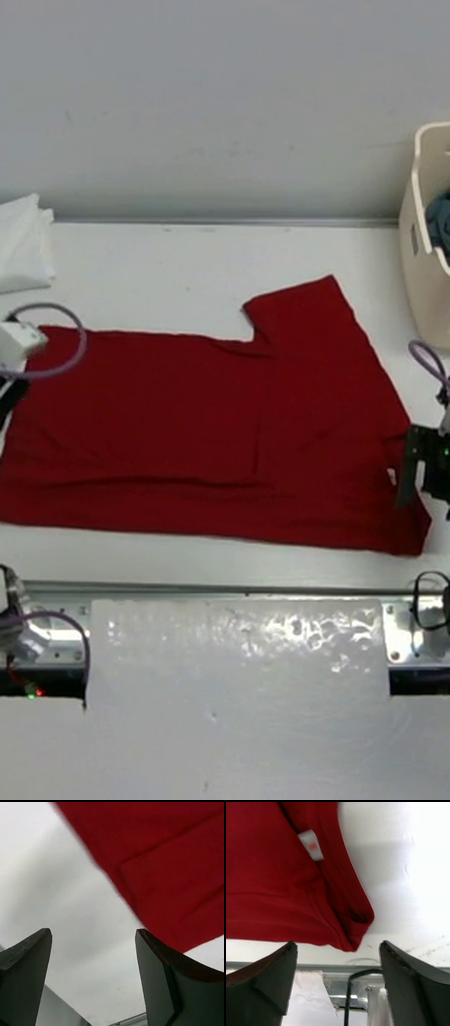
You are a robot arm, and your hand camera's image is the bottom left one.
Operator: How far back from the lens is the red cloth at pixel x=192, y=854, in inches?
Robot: About 8.5 inches
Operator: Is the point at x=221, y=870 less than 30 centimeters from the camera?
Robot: Yep
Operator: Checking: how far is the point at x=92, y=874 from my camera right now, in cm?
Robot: About 24.1 centimeters
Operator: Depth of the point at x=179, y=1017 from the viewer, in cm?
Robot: About 7.0 centimeters
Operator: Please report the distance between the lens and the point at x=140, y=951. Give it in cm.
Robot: About 13.7 centimeters
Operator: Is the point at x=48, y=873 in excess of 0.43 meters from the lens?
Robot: Nope
